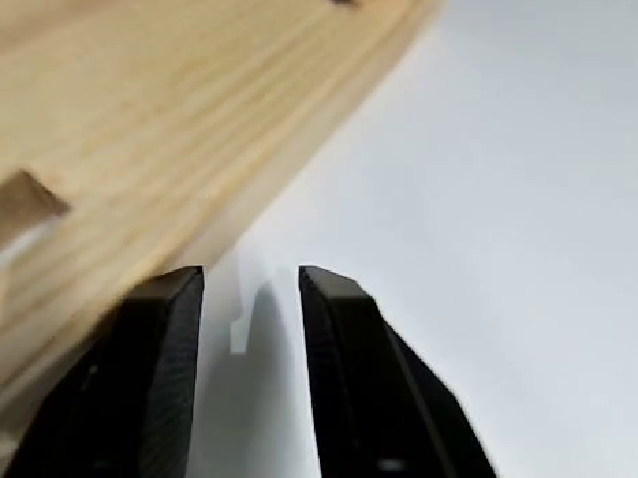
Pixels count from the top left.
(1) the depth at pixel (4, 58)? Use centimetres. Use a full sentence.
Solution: Pixel (4, 58) appears at a camera distance of 10.0cm.
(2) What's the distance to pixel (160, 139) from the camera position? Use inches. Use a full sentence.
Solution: Along the camera's viewing axis, pixel (160, 139) is 4.2in out.
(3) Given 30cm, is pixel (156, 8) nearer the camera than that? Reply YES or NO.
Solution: YES.
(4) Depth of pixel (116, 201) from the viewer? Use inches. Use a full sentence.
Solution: Pixel (116, 201) appears at a camera distance of 3.7in.
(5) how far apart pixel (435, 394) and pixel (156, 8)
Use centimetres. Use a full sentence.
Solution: Pixel (435, 394) and pixel (156, 8) are 13.2cm apart.
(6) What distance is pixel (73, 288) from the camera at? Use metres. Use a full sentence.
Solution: The estimated depth of pixel (73, 288) from the camera is 0.082m.
